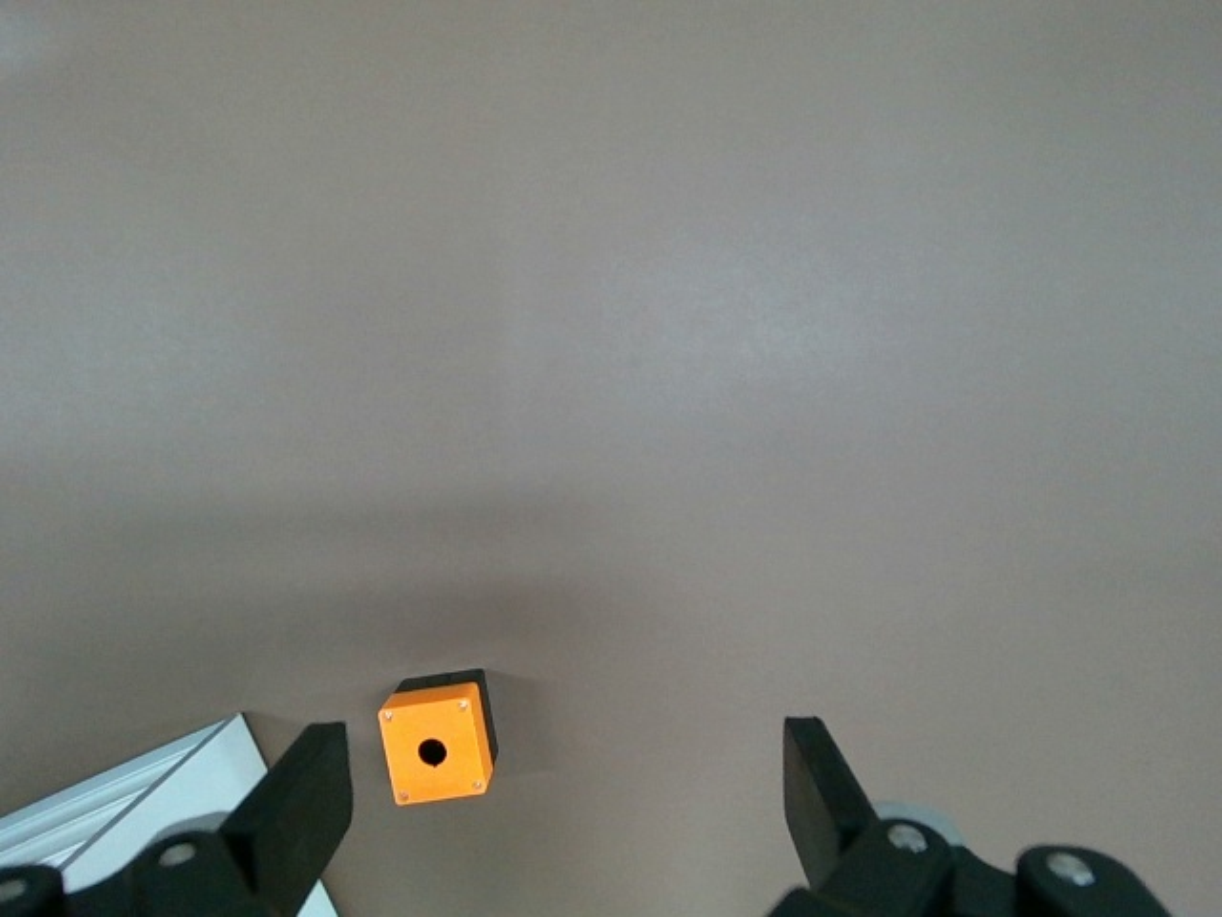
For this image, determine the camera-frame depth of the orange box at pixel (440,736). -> Depth: 22.3 inches.
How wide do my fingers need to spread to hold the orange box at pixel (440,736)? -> About 3.3 inches.
